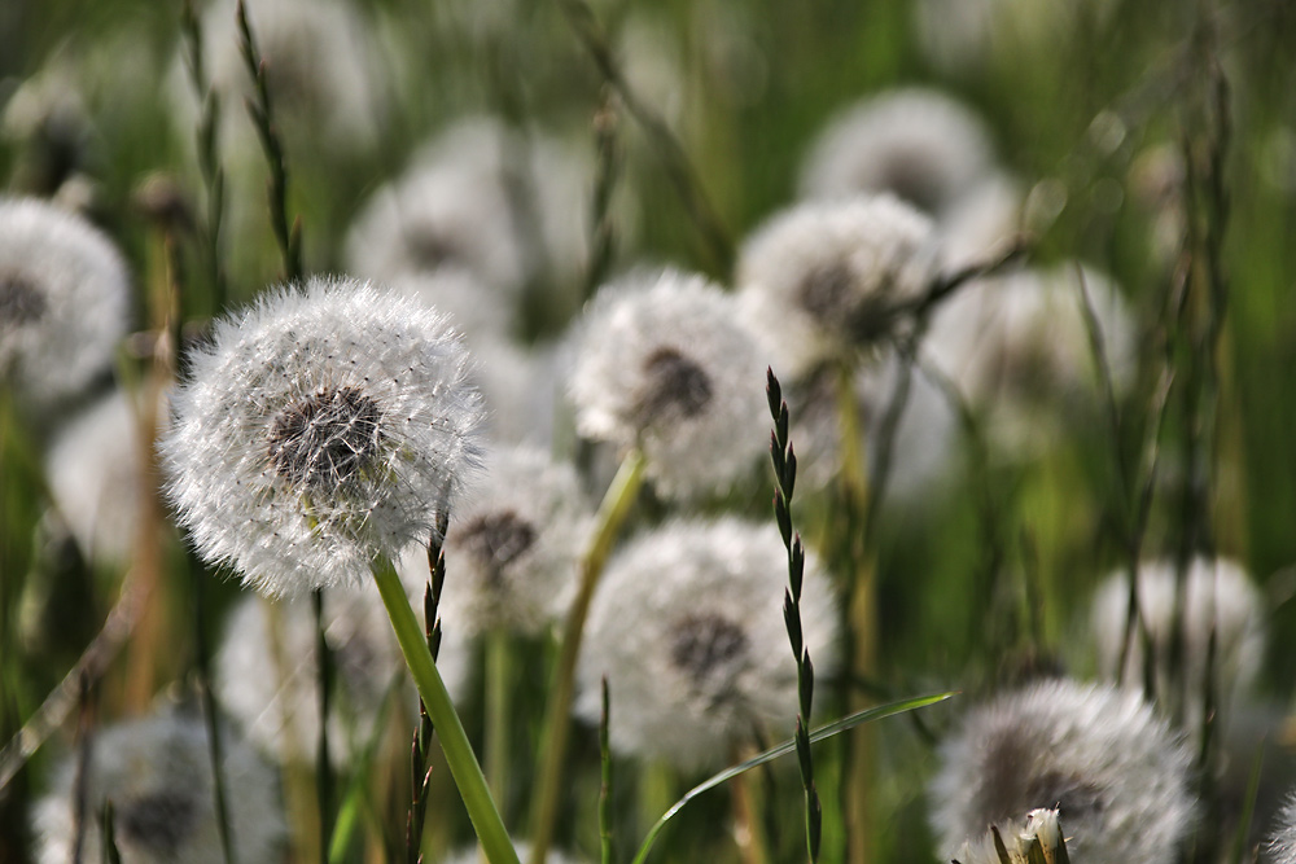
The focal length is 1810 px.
**Question:** Quick one: is the dark center of seed head seen at (x=325, y=438) under 2.9 centimetres wide? Answer yes or no.
**Answer:** Yes

**Question:** Can you tell how far the dark center of seed head seen at (x=325, y=438) is from the camera?
**Answer:** 24.2 centimetres

